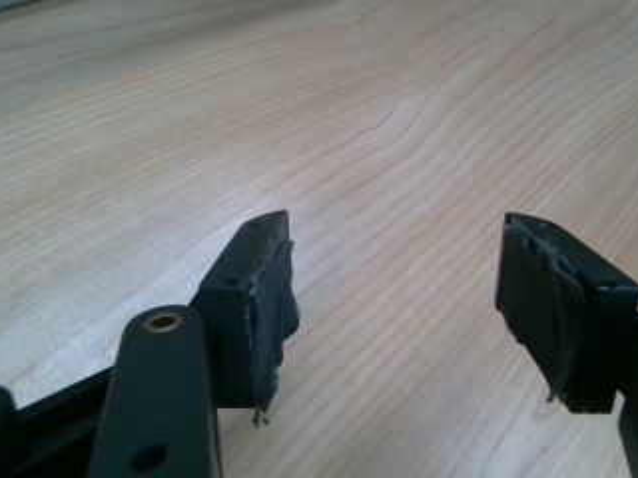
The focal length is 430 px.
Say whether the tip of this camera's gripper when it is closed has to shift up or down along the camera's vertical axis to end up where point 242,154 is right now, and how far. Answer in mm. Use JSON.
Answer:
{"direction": "up", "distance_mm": 38}

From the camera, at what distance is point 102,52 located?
0.543 ft

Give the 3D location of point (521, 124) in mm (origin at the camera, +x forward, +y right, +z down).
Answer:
(213, 104, -59)

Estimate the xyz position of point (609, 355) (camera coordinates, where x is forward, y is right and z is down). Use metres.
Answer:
(0.070, 0.050, 0.020)

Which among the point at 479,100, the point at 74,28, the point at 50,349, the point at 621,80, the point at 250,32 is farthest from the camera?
the point at 621,80

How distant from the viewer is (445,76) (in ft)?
0.70

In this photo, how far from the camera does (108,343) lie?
0.13m

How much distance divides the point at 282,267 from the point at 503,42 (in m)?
0.22

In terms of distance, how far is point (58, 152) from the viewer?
0.479 feet

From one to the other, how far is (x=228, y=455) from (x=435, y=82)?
182 millimetres

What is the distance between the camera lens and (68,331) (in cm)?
12.5

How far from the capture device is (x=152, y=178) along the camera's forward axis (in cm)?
15.1

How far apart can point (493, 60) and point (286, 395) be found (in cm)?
20.4

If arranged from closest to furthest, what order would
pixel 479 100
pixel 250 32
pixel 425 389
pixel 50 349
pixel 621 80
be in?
pixel 50 349, pixel 425 389, pixel 250 32, pixel 479 100, pixel 621 80

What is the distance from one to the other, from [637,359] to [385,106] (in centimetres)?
15.0

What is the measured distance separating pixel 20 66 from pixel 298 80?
98 mm

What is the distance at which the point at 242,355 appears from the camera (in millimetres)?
74

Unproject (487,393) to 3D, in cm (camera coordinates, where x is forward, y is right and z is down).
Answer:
(14.9, 6.0, 5.5)

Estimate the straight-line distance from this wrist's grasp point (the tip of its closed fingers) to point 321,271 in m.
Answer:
0.04

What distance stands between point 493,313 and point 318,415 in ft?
0.26

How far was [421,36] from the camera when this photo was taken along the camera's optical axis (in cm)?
21.9

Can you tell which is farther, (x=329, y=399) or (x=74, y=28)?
(x=74, y=28)

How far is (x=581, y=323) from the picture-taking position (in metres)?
0.07

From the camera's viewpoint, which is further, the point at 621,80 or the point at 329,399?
the point at 621,80

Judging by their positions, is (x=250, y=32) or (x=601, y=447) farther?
(x=250, y=32)

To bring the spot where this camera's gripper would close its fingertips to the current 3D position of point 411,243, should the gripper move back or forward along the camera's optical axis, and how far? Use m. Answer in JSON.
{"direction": "forward", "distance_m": 0.055}

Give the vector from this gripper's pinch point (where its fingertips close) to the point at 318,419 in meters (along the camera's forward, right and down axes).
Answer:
(0.021, -0.019, 0.049)
